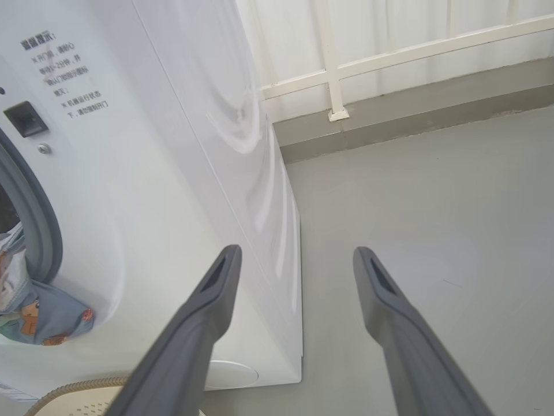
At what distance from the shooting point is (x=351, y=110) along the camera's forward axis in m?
1.04

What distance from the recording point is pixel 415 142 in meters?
0.89

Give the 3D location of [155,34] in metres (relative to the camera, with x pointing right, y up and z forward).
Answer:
(-0.085, 0.122, 0.199)

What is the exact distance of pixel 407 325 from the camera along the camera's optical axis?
68mm

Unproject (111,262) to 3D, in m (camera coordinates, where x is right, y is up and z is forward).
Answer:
(-0.159, -0.053, 0.276)

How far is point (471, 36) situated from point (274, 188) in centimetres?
83.7

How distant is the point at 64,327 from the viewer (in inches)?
12.29

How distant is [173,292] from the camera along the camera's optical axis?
27.7cm

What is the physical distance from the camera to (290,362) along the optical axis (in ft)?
1.20

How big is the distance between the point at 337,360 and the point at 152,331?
284 mm

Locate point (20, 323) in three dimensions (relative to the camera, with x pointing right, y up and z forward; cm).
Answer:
(-26.1, -11.7, 28.6)

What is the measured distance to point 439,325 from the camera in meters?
0.43

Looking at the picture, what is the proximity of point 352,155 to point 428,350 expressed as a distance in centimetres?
93.4

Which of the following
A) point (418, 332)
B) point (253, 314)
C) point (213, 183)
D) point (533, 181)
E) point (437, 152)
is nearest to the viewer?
point (418, 332)

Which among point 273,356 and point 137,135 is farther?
point 273,356

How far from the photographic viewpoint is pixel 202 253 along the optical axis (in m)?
0.24

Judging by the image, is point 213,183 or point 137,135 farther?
point 213,183

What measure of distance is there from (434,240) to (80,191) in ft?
1.96

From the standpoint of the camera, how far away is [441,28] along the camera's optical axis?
0.84m

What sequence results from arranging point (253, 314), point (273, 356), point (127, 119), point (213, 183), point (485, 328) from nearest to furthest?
point (127, 119), point (213, 183), point (253, 314), point (273, 356), point (485, 328)

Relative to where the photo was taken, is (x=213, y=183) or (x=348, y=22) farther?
(x=348, y=22)

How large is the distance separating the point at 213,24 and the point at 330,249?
1.571 ft

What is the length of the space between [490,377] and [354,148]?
2.453ft
